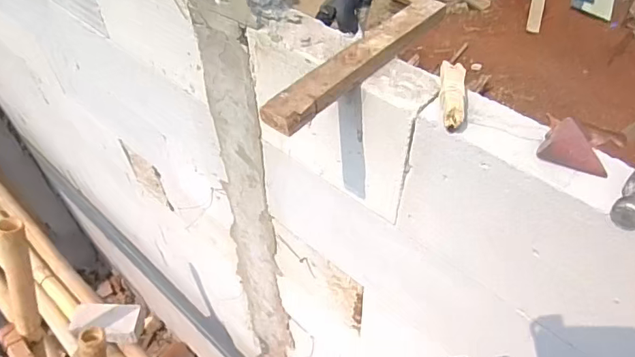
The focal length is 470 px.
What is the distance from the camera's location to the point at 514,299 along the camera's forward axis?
21.53 inches

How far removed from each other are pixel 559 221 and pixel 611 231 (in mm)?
45

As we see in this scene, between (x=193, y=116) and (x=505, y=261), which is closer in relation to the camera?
(x=505, y=261)

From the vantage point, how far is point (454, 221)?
0.542 metres

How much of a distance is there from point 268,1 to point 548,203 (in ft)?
1.427

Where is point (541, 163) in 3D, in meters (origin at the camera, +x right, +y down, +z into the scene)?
(0.211, -0.014, 0.432)

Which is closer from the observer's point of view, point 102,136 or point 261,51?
point 261,51

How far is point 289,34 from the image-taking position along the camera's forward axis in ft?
1.958

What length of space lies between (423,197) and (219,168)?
52.3 cm

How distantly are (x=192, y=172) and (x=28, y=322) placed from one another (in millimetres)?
657

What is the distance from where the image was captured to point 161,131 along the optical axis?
1091mm

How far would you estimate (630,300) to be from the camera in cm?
42.6

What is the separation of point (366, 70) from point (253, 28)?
0.175 m

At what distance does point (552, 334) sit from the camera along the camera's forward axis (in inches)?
20.72

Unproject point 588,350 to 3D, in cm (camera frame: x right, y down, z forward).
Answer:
(29.7, 18.8, 50.1)

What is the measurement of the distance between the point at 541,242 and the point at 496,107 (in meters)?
0.147

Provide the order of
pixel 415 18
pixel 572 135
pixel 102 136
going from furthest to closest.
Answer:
1. pixel 102 136
2. pixel 415 18
3. pixel 572 135

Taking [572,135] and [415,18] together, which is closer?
[572,135]

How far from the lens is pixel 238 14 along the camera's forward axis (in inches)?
24.09

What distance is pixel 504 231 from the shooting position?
1.619ft

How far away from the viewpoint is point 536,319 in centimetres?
53.3

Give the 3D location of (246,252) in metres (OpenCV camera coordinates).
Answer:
(-0.170, 0.179, 1.146)

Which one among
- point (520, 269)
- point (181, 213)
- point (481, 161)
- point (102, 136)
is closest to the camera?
point (481, 161)
